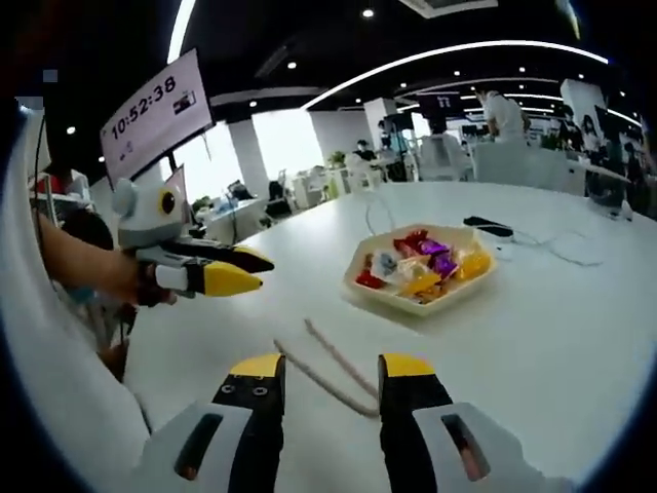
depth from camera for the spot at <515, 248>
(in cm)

~27.0 centimeters

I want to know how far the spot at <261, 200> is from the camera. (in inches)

~86.7 inches

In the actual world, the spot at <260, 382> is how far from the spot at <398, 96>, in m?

~7.035 meters

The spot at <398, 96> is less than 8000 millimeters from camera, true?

Yes

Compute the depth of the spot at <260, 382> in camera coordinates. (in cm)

~7.6 centimeters

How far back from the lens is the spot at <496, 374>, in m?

~0.124 meters

